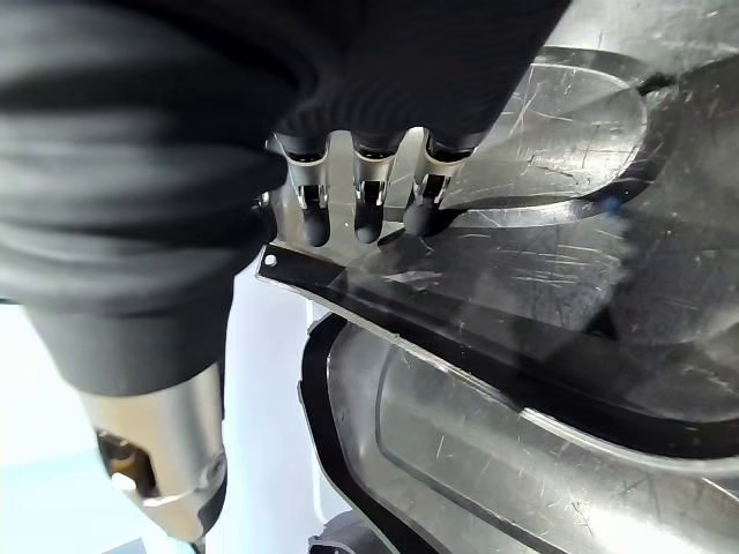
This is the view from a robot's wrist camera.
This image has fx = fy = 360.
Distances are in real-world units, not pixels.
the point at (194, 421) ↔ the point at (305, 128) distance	0.068 meters
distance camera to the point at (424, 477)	0.236 meters
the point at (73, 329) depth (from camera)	0.058 meters
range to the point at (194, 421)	0.077 meters
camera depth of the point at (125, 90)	0.042 meters
